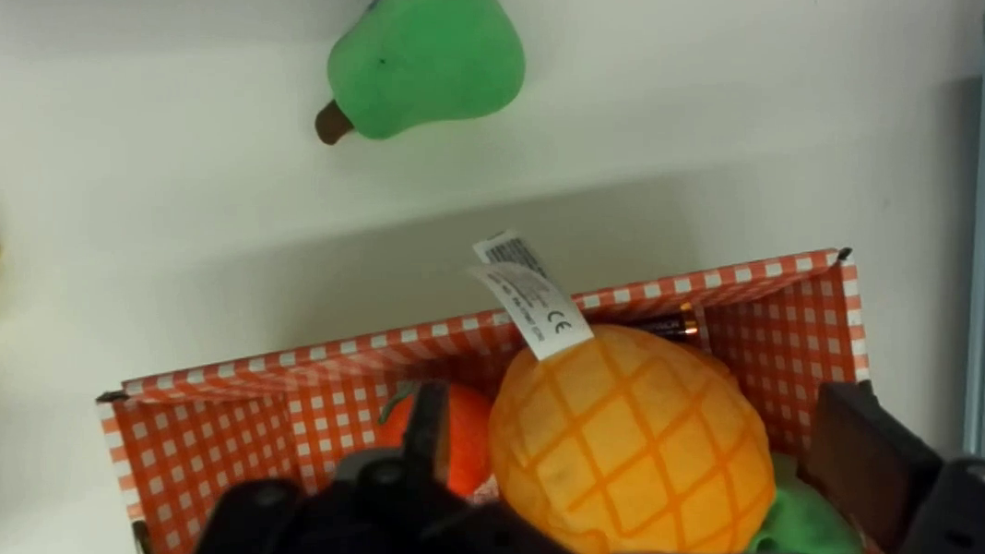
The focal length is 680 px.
1. Compute the real length of the label @ x=542, y=310. I need it in cm. Number only.
3.4
2. Planning a pinch grasp: is the label @ x=542, y=310 narrower than the 3 centimetres finger gap? Return a boolean.
True
3. Report the depth value at the pineapple plushie @ x=632, y=467. I need it in cm. Number only.
19.8
